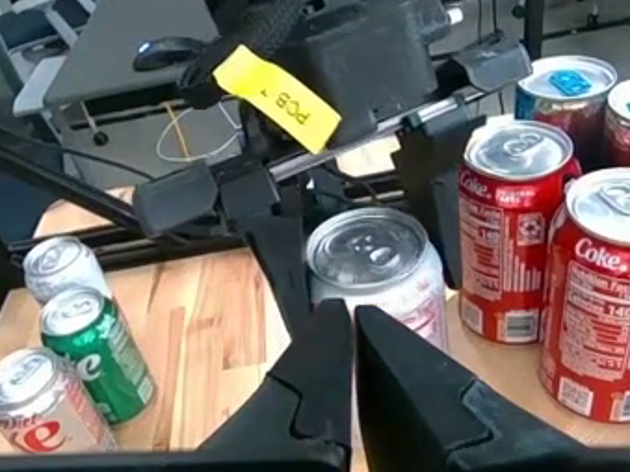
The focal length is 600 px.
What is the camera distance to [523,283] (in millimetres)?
323

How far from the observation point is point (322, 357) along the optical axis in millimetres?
80

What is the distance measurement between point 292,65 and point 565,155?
0.538 feet

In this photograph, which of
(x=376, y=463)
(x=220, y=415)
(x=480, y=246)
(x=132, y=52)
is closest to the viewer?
(x=376, y=463)

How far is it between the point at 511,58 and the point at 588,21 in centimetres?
320.7

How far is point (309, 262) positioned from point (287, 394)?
0.20 metres

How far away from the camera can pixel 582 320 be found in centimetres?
27.4

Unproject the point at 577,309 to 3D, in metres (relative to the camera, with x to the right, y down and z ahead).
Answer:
(0.119, 0.033, 0.274)

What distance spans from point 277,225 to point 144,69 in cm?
87.1

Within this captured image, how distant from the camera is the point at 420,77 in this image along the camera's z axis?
201 millimetres

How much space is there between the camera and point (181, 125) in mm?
2890

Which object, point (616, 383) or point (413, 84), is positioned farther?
point (616, 383)

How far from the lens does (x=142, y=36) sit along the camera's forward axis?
1.18 meters

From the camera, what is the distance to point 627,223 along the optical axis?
0.833 ft

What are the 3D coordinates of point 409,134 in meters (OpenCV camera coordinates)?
(0.041, -0.045, 0.264)

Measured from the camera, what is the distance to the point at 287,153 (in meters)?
0.25

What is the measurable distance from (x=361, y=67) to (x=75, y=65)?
107.5 centimetres

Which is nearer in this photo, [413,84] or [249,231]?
[413,84]

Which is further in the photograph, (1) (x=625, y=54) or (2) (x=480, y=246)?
(1) (x=625, y=54)

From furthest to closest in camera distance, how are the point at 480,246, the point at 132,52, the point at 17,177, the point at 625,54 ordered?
the point at 625,54 → the point at 132,52 → the point at 17,177 → the point at 480,246

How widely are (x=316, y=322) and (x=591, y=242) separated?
0.20 meters

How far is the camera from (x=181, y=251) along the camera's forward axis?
2.367 ft

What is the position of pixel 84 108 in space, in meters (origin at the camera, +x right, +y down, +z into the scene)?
(-0.410, -0.227, 1.057)
